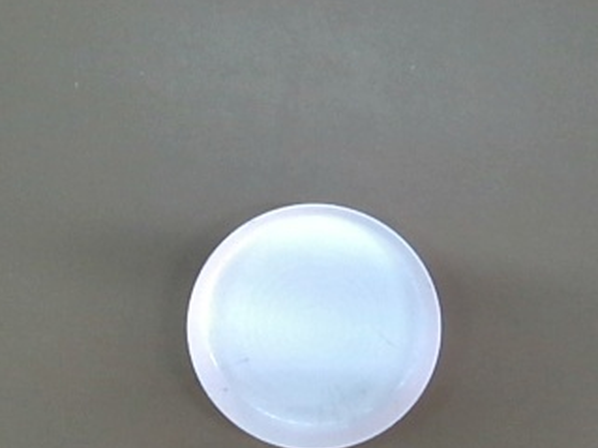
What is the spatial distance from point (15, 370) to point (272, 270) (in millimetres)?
217

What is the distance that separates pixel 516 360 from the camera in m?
0.54

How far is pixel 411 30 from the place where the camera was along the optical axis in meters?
0.53

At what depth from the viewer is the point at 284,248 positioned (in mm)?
533

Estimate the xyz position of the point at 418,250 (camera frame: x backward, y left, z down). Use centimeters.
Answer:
(-53.8, -8.9, 2.0)

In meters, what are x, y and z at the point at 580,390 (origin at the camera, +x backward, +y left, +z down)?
(-0.543, -0.215, 0.127)

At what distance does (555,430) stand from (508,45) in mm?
290

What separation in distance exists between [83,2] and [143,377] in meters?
0.28

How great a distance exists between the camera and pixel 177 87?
534 mm

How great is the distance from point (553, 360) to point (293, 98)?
0.907 feet

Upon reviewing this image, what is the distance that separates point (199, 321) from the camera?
1.747 ft

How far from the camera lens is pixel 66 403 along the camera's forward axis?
1.829 ft

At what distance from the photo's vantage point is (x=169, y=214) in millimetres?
542

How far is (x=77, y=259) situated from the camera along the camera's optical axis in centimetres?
54.8

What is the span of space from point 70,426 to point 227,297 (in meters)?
0.17

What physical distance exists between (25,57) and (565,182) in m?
0.40

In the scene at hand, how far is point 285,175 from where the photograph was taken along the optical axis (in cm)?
53.7

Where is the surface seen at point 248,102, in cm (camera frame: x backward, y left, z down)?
(-53.3, 3.6, -8.7)
